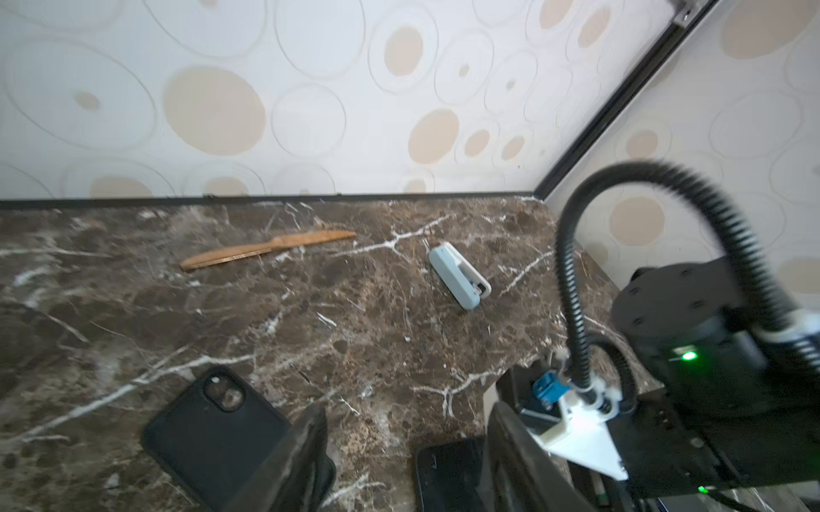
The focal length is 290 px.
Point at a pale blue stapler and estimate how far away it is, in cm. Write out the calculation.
Position in the image: (468, 285)
Opposite edges: (433, 249), (480, 299)
Apparent size = √((480 - 433)² + (299 - 249)²) = 69 px
Actual size ≈ 10.0 cm
Depth = focal length · actual size / apparent size = 290 · 10.0 / 69 = 42.0 cm
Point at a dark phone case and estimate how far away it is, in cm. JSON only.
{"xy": [209, 445], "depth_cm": 23.8}
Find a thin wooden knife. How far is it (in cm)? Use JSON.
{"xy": [306, 239], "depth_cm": 39.9}
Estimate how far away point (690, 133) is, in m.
0.566
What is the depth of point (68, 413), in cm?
22.3
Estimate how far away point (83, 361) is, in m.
0.243
